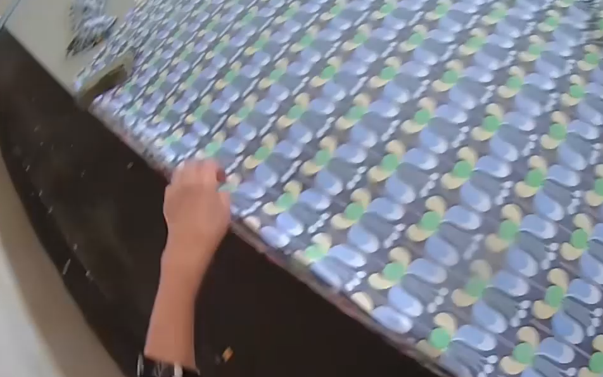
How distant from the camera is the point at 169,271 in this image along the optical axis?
38.1 centimetres

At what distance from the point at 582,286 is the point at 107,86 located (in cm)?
88.5

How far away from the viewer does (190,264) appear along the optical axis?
38.8cm

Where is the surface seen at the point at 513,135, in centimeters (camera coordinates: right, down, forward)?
(24.6, -7.1, 41.2)

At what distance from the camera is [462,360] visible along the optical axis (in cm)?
32.0

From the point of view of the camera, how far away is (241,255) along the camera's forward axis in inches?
52.33

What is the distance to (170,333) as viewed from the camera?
35.9 centimetres

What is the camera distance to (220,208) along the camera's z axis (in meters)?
0.423

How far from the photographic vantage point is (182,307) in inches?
14.62

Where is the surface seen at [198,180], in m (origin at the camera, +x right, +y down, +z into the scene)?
(-0.116, -0.012, 0.429)

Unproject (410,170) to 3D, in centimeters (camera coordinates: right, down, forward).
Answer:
(12.4, -2.2, 43.7)

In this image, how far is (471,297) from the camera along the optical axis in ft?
1.162

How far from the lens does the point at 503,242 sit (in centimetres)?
36.7
